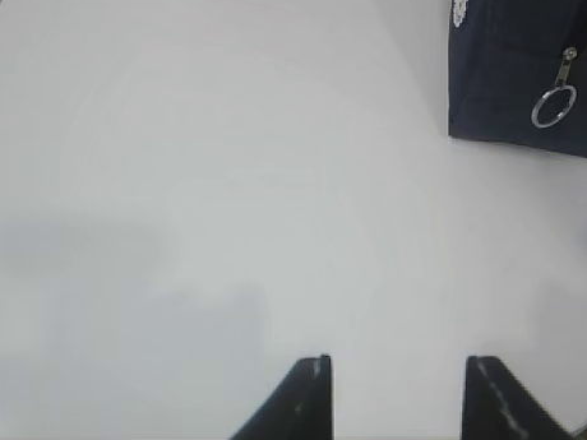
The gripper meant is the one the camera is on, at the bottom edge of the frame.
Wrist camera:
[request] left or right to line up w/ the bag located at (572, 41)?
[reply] right
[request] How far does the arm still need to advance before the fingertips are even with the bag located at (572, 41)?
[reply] approx. 178 mm
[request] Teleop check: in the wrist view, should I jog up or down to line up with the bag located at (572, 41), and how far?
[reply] 57 mm up
